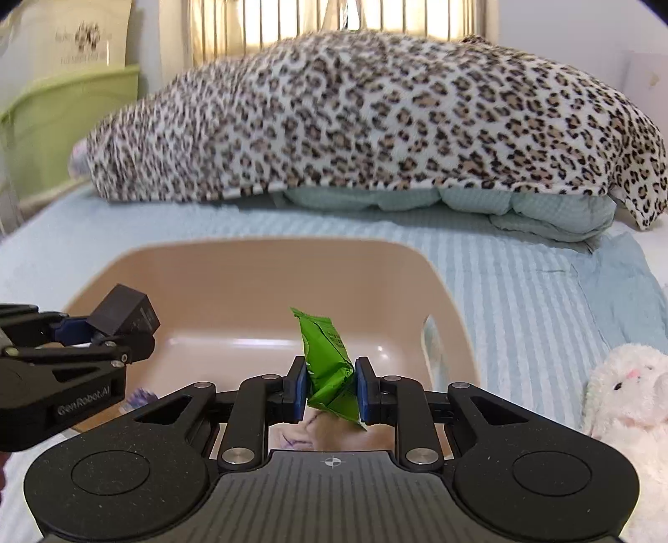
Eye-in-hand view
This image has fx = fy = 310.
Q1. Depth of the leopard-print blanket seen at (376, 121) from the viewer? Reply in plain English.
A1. It's about 44.4 centimeters away.

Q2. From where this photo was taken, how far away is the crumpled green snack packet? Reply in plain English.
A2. About 12.7 centimeters from the camera.

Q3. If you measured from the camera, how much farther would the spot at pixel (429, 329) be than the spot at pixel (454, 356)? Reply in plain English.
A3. The spot at pixel (429, 329) is 5.4 centimeters farther back.

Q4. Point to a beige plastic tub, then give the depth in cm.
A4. (259, 259), 28.3 centimeters

